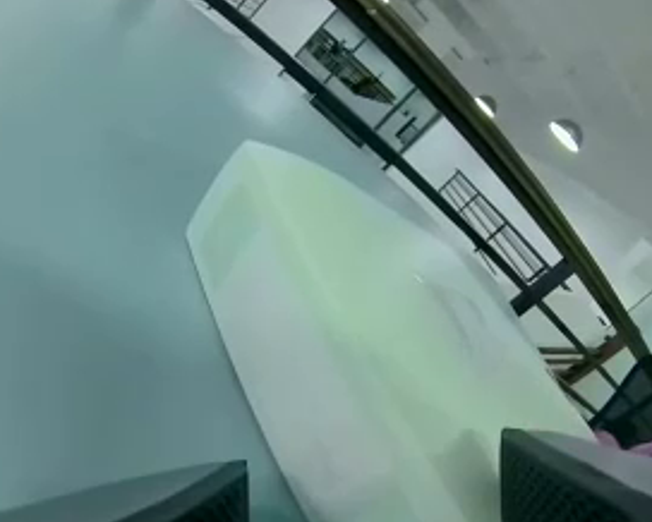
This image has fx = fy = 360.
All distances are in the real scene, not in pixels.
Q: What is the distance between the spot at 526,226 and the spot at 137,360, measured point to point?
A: It's about 257.1 inches.
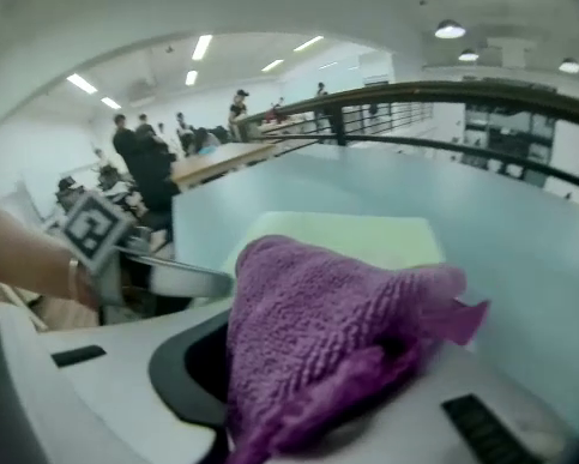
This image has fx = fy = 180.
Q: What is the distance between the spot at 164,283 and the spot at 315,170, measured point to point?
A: It's about 23.0 inches.
